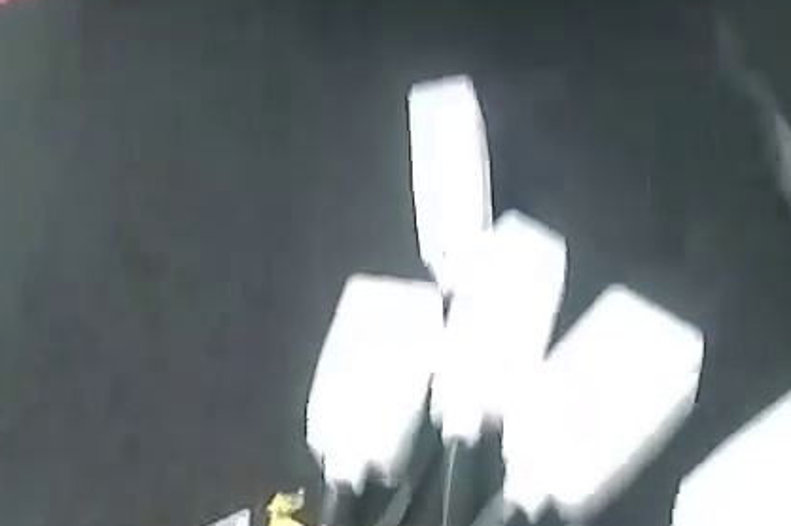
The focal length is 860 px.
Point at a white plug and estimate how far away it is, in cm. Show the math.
Position in the image: (449, 156)
Edge pixels: (412, 187), (490, 181)
Apparent size = sqrt((490 - 412)^2 + (187 - 181)^2) = 78 px
Physical size: about 2.5 cm
Distance = focal length * physical size / apparent size = 860 * 2.5 / 78 = 27.6 cm
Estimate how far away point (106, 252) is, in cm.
32.2
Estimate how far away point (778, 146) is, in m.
0.28
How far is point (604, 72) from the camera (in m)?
0.31
